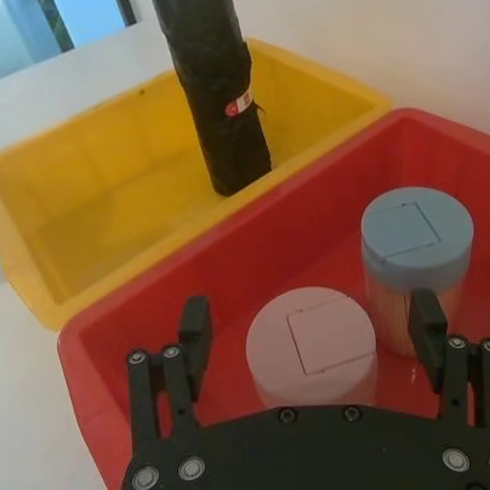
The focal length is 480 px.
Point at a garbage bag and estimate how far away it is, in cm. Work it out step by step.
Location: (212, 77)
Opposite edges: (180, 85), (252, 62)
Apparent size = sqrt((252 - 180)^2 + (85 - 62)^2) = 76 px
Actual size ≈ 4.8 cm
Depth = focal length * actual size / apparent size = 480 * 4.8 / 76 = 30.3 cm
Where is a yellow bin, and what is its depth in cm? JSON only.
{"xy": [83, 187], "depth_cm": 38.1}
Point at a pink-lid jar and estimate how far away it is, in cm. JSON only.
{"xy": [308, 348], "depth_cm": 17.9}
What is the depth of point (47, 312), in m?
0.23
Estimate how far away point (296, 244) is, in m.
0.29
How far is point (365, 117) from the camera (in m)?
0.30
